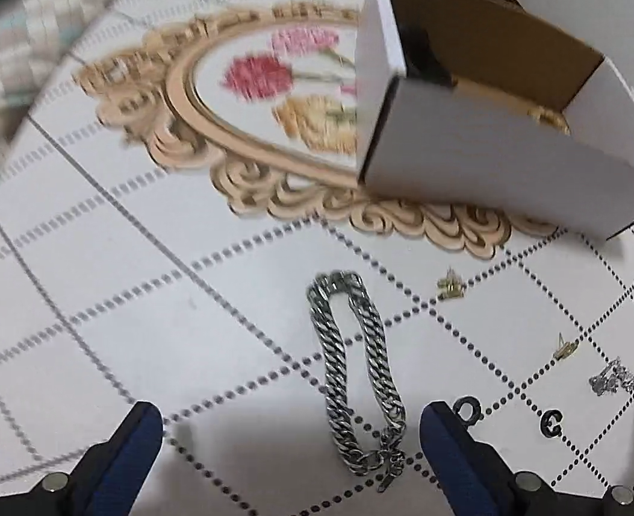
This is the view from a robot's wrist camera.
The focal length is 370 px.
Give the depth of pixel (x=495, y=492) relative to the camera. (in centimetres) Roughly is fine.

Around 7 cm.

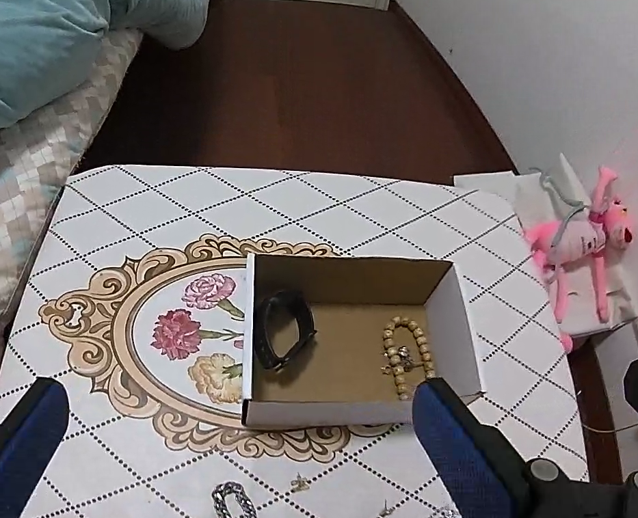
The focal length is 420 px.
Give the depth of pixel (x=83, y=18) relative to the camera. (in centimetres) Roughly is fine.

Around 44 cm.

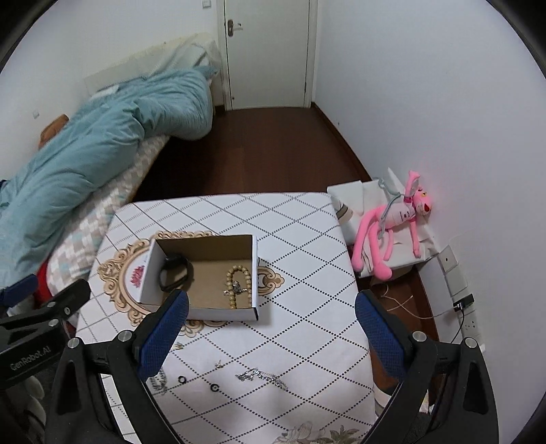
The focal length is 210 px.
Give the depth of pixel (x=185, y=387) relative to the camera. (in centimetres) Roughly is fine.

Around 24 cm.

